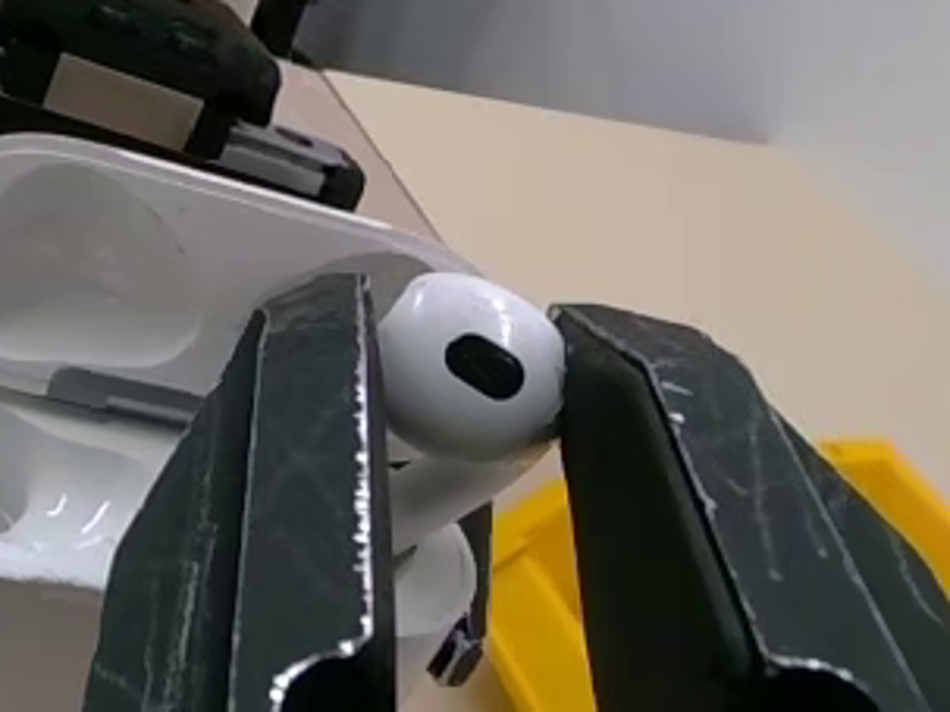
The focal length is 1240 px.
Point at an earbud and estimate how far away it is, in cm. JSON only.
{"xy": [471, 362], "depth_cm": 9.4}
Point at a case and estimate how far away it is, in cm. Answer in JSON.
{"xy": [64, 446], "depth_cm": 10.9}
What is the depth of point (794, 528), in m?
0.07
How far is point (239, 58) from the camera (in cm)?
15.8
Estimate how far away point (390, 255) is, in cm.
12.3
